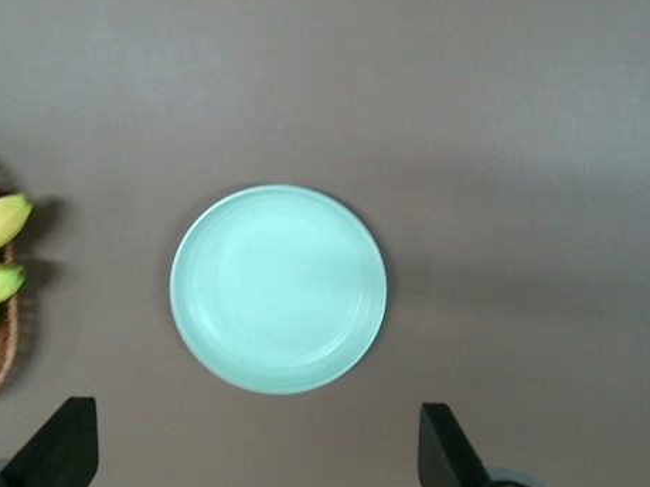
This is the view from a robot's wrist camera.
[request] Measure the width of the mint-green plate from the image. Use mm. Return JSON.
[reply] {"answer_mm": 198}
